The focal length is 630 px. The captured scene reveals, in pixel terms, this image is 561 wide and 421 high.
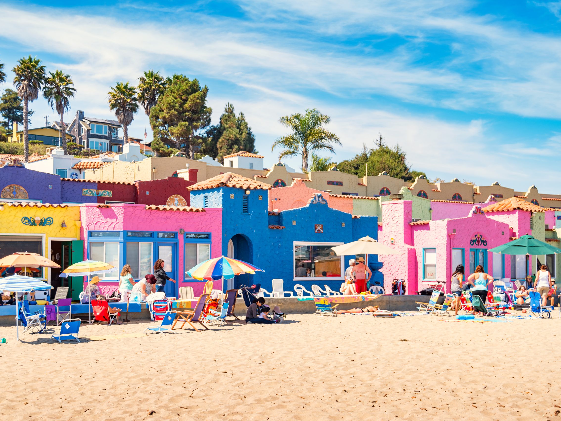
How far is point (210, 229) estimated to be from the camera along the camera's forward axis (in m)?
22.5

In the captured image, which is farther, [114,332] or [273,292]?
[273,292]

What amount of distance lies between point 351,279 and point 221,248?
4.75m

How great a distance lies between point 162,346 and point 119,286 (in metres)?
7.41

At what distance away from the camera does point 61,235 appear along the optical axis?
68.7 feet

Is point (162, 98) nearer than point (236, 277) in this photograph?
No

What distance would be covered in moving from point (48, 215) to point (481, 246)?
56.0ft

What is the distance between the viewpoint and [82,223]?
21159 millimetres

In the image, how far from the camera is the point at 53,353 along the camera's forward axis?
40.1 ft

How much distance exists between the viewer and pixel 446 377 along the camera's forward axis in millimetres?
9968

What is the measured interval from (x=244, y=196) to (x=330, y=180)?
17815 mm

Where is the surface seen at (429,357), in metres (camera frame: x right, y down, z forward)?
(2.74, 2.71, 11.66)

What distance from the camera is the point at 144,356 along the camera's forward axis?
38.7 ft

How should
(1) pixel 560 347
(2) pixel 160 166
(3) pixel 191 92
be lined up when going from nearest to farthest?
(1) pixel 560 347 → (2) pixel 160 166 → (3) pixel 191 92

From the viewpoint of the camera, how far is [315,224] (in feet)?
81.3

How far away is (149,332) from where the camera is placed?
15.3 m

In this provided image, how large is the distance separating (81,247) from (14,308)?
4709 mm

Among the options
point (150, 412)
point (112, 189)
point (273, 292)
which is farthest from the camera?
point (112, 189)

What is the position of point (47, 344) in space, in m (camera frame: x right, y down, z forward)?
(-4.92, 2.84, 13.38)

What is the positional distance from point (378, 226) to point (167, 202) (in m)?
9.85

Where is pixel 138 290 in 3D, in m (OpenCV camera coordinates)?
(-4.18, 2.34, 18.60)

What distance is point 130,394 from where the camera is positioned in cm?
877

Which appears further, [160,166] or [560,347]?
[160,166]
